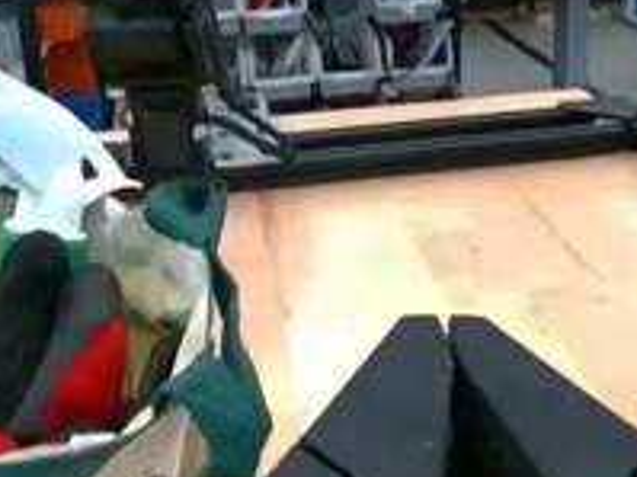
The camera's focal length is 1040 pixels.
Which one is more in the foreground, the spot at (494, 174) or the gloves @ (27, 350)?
gloves @ (27, 350)

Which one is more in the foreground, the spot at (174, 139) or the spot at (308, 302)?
spot at (308, 302)

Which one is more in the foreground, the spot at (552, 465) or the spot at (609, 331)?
spot at (552, 465)

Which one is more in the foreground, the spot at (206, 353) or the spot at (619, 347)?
spot at (206, 353)

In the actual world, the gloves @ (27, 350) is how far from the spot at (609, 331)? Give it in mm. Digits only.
336

